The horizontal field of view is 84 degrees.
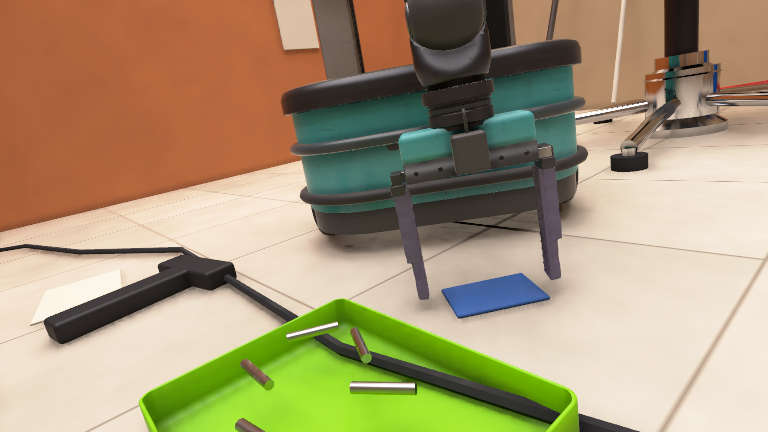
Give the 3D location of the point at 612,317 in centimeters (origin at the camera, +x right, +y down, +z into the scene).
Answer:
(21.1, 9.4, 39.4)

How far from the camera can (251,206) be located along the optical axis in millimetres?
1272

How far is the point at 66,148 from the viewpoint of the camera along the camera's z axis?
1.76 meters

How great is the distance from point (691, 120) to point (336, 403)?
1296 millimetres

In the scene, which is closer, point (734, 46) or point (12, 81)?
point (12, 81)

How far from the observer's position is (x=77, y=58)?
1755 millimetres

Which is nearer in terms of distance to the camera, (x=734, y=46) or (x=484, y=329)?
(x=484, y=329)

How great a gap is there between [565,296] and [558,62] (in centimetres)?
32.7

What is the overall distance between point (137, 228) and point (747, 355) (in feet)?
4.42

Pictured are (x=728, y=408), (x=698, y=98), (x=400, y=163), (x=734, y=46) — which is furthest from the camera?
(x=734, y=46)

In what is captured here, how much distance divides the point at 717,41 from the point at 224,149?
2410mm

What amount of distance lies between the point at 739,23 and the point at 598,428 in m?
2.41

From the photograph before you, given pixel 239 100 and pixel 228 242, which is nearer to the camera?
pixel 228 242

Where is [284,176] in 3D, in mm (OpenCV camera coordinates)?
(-430, -171, 1849)

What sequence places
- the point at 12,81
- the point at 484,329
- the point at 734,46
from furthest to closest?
1. the point at 734,46
2. the point at 12,81
3. the point at 484,329

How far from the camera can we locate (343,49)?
96.3cm

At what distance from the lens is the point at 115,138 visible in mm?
1863

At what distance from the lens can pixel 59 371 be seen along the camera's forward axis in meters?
0.47

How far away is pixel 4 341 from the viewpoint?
0.58 metres

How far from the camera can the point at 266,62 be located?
2.27 metres

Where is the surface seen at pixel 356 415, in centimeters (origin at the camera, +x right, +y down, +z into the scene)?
(-2.1, 14.9, 32.0)

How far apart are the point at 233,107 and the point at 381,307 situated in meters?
1.97

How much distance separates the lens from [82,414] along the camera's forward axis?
38.6cm
